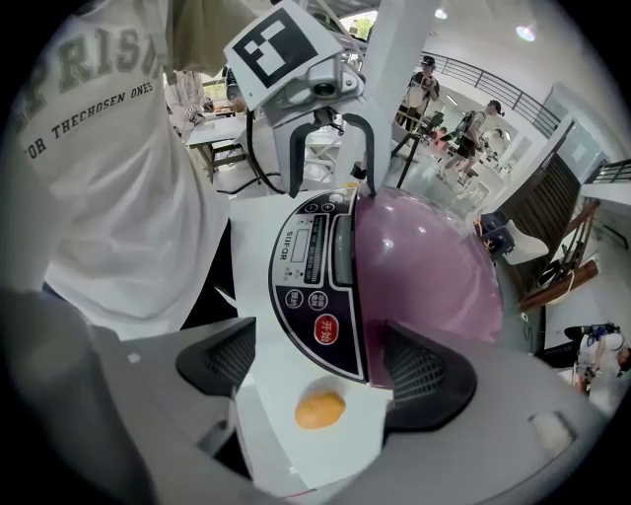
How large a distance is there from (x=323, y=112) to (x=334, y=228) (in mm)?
130

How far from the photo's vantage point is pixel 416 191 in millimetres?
1837

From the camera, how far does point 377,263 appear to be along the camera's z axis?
11.6 centimetres

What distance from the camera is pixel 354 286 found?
0.118m

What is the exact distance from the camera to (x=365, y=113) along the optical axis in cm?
10.6

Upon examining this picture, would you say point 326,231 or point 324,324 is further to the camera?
point 326,231

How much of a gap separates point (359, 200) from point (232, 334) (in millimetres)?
175

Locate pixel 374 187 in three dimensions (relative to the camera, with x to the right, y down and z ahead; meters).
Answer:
(0.061, -0.067, 0.153)

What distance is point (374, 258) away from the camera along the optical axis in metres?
0.125

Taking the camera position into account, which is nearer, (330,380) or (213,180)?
(330,380)

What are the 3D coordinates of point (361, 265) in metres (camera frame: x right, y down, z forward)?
(0.036, 0.016, 0.126)

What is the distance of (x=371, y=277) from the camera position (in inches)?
4.71

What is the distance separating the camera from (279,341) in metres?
0.268

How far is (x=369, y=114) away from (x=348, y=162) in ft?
3.800

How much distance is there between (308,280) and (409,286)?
0.266ft

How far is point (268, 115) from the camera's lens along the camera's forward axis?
12.1 cm

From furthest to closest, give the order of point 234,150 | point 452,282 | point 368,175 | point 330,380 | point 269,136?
point 234,150, point 269,136, point 330,380, point 368,175, point 452,282

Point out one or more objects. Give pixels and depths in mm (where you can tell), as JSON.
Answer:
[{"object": "panel", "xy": [310, 287], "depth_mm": 123}, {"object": "orange-yellow blob", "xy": [320, 406]}]
